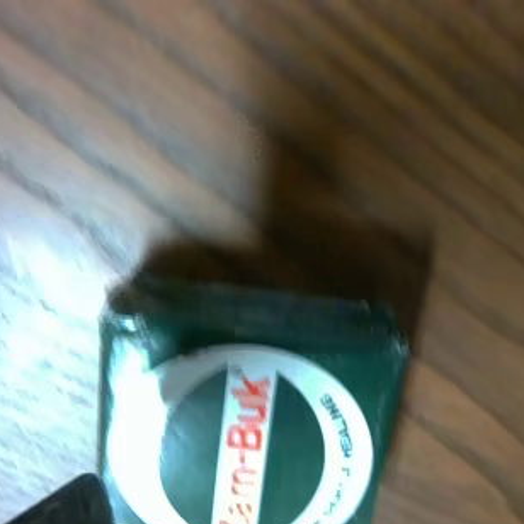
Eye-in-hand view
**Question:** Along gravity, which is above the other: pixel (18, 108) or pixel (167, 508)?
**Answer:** pixel (167, 508)

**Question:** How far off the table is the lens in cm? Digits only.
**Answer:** 12.5

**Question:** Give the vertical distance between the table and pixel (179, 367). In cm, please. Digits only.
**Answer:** 3.0

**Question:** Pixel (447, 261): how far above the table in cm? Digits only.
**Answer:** 0.0

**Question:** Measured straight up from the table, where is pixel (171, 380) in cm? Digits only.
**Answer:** 3.0

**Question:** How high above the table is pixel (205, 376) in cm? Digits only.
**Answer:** 3.0

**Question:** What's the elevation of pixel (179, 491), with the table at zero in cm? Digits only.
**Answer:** 3.3

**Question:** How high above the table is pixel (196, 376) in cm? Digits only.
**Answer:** 3.0

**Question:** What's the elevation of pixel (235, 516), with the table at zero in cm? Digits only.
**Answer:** 3.3

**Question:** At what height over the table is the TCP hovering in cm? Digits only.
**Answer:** 5.0

